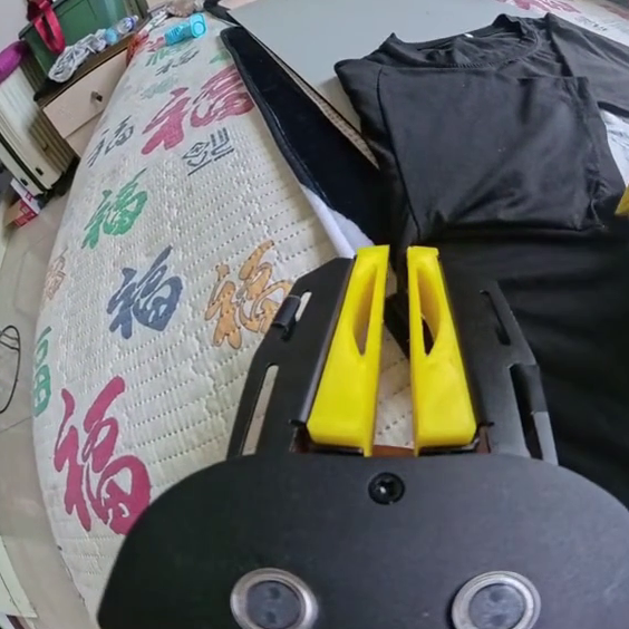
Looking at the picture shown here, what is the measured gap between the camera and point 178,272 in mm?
300

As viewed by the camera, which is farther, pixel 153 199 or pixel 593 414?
pixel 153 199

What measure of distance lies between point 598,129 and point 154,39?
157.5 cm

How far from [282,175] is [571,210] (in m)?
0.276

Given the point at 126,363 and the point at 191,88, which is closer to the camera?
the point at 126,363

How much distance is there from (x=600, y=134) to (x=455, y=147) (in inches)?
6.59

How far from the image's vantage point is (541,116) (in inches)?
8.57

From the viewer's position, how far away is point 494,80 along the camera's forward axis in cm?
25.7

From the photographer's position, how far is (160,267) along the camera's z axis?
0.316 meters

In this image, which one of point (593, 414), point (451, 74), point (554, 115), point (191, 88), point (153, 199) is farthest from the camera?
point (191, 88)

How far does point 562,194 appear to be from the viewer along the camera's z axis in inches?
7.41

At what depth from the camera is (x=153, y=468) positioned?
0.232 m

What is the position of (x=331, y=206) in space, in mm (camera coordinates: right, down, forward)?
(13, -92, 260)

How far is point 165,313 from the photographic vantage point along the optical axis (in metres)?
0.287

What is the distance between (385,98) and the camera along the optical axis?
0.277 meters

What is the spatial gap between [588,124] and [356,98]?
0.869 ft

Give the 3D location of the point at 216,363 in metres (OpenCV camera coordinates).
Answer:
(-0.078, 0.040, 0.251)

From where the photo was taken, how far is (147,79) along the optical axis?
654mm

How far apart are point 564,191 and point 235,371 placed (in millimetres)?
306

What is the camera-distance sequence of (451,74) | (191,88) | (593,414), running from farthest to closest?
(191,88) > (451,74) > (593,414)

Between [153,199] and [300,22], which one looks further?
[300,22]

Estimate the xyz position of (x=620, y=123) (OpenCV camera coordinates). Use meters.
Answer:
(0.337, -0.201, 0.187)

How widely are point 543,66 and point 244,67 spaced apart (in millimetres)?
517
